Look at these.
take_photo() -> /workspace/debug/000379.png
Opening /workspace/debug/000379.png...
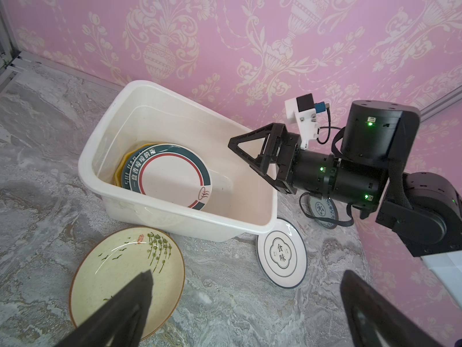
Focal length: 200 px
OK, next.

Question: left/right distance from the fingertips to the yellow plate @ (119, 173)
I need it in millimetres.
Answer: 259 millimetres left

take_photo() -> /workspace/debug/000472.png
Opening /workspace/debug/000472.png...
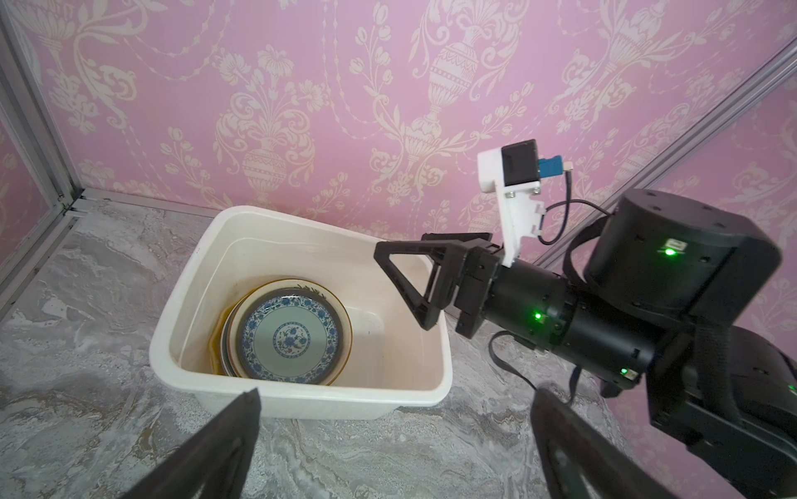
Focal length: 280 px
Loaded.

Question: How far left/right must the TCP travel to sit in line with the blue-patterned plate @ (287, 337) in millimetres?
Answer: 163 millimetres left

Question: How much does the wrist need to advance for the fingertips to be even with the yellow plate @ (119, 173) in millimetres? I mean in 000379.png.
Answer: about 301 millimetres

